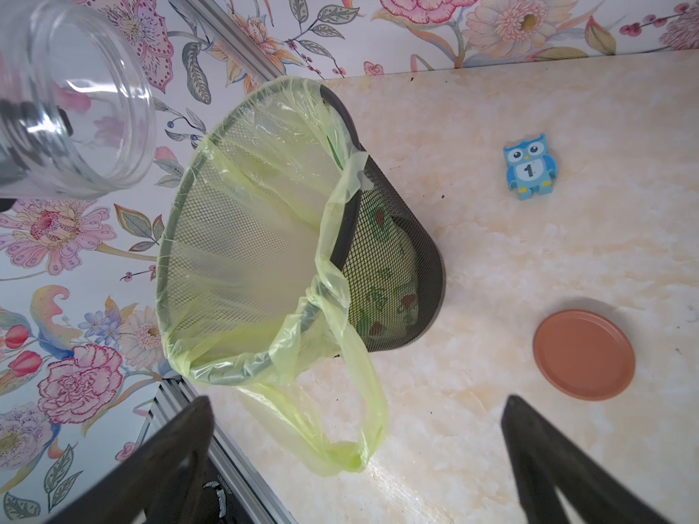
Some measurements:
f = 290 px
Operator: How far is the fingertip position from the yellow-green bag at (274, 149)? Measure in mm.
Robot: About 266 mm from the yellow-green bag at (274, 149).
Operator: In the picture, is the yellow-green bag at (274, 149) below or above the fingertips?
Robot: In the picture, the yellow-green bag at (274, 149) is above the fingertips.
